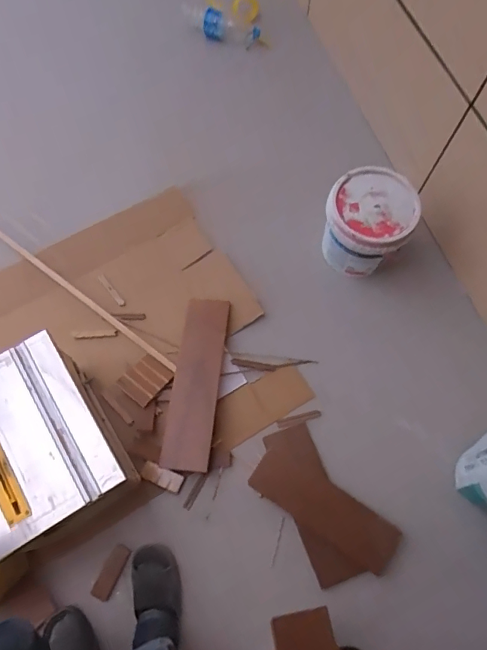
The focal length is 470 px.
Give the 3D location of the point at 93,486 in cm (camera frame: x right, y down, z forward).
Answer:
(-31.8, 34.2, 99.7)

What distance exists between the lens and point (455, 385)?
1.658m

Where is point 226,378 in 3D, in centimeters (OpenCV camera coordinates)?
(-5.0, 15.6, 136.7)

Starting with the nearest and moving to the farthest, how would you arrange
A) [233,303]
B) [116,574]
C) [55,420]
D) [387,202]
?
[55,420] < [116,574] < [387,202] < [233,303]

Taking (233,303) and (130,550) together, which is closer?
(130,550)

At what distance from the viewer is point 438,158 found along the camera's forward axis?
1.417 metres

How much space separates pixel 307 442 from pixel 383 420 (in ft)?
1.426

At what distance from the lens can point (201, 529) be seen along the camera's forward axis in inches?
49.61

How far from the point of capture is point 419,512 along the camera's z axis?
1528 mm

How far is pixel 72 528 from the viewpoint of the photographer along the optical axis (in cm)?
123.3

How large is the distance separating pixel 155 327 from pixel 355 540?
0.819 meters

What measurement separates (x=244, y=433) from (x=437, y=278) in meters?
0.848

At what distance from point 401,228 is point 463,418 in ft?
2.463

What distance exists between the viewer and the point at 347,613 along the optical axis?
1.177 m

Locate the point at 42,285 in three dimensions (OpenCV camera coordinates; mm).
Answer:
(-612, -120, 1435)

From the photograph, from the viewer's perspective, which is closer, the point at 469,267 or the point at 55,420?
the point at 55,420

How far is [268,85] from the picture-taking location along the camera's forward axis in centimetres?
177.1

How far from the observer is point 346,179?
135.6cm

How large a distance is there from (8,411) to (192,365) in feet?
1.632

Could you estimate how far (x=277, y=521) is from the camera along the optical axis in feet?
4.143

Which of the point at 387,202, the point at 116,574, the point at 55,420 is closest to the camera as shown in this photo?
the point at 55,420

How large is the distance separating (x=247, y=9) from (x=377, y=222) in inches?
50.54

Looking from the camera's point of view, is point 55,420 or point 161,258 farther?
point 161,258
